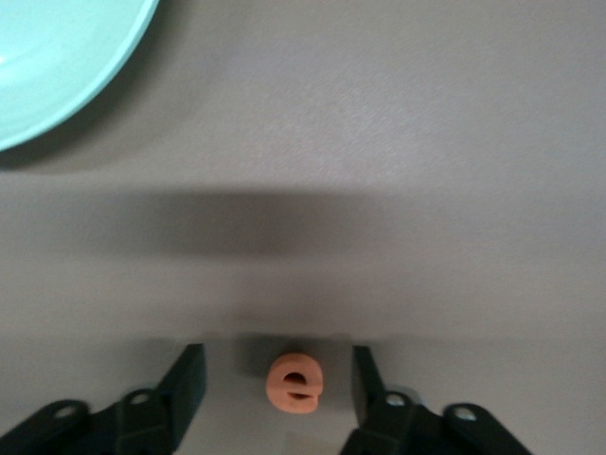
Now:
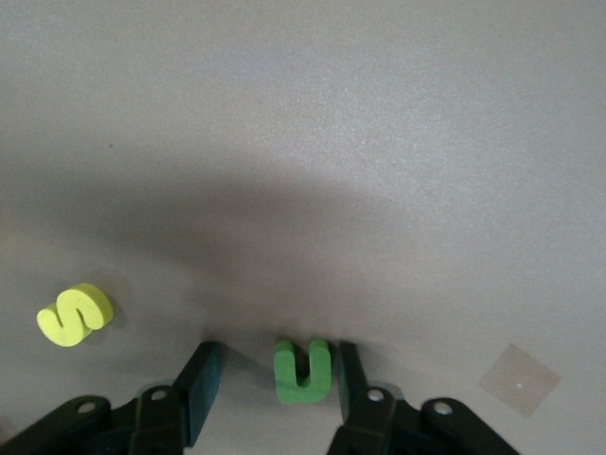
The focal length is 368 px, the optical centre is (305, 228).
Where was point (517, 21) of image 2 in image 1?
[174, 181]
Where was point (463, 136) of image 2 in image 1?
[171, 284]
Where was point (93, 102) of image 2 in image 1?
out of view
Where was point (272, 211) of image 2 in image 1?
[49, 391]
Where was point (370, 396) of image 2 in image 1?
on the gripper
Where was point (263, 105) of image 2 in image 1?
[7, 315]
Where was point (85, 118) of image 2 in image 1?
out of view
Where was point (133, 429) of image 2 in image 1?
on the gripper
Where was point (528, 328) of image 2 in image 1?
[298, 417]
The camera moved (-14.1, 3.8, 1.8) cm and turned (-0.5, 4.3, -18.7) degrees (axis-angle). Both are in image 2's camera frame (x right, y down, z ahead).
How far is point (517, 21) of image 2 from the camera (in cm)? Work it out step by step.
Match in image 1: (174, 181)
Lens distortion: small
With the camera's turn undone = (174, 181) rotated by (0.5, -4.3, 18.7) degrees = (166, 131)
Shift in x = 166 - 517 = -351 px
Pixels from centre = 166 - 305 = -139 px
Depth = (focal length × move right - pixels from centre × move ahead) / shift = (368 × (-14.1) - (-139) × 1.8) / (-351) = (-5188.8 - (-250.2)) / (-351) = -4938.6 / (-351) = 14.1 cm
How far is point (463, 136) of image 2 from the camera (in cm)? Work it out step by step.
Match in image 1: (171, 284)
Lens distortion: small
With the camera's turn undone = (171, 284) rotated by (0.5, -4.3, 18.7) degrees = (128, 231)
Shift in x = 128 - 463 = -335 px
Pixels from centre = 128 - 305 = -177 px
Depth = (focal length × move right - pixels from centre × move ahead) / shift = (368 × (-14.1) - (-177) × 1.8) / (-335) = (-5188.8 - (-318.6)) / (-335) = -4870.2 / (-335) = 14.5 cm
